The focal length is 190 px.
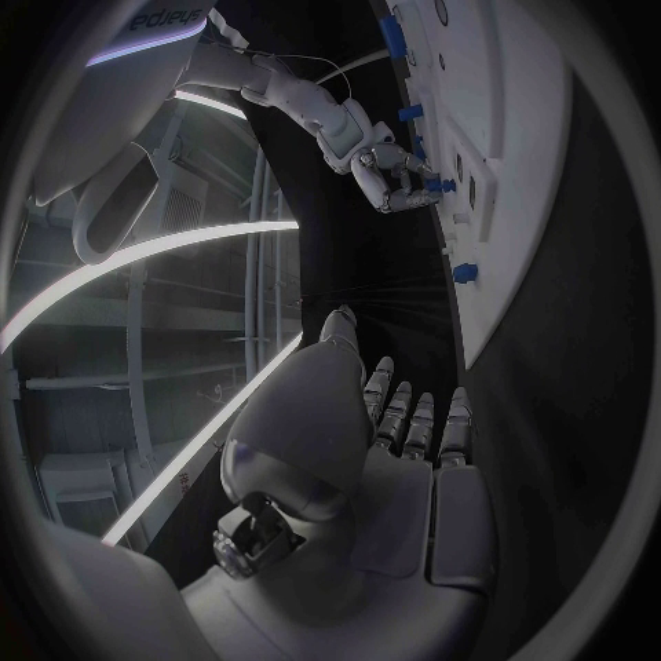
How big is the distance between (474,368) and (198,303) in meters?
2.361

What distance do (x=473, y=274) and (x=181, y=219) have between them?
9.099 ft

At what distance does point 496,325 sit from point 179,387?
246.9cm

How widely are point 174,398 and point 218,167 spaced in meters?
2.553

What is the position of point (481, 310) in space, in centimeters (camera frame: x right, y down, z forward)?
(12.4, -1.5, 13.1)

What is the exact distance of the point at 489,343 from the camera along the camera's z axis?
128 mm

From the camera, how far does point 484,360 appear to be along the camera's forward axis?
0.467ft

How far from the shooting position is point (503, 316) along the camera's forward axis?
0.096 metres

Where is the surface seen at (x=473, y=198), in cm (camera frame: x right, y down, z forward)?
(9.5, -7.3, 9.6)

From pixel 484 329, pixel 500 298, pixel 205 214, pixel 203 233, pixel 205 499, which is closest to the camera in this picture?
pixel 500 298

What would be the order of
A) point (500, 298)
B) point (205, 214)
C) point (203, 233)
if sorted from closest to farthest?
1. point (500, 298)
2. point (203, 233)
3. point (205, 214)

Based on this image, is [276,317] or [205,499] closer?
[205,499]

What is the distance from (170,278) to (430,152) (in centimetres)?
231.0

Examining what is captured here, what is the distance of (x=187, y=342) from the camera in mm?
1671

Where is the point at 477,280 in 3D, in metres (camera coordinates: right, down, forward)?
(0.125, -0.037, 0.135)

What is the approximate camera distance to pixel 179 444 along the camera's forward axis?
5.170ft

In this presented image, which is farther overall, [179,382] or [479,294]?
[179,382]

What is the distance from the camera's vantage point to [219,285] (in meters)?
2.011

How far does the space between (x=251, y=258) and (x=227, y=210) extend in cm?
88.6

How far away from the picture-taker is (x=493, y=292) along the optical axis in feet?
0.328

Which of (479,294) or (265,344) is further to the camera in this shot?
(265,344)

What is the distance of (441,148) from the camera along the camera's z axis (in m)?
0.158

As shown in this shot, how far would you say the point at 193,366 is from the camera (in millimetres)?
1713
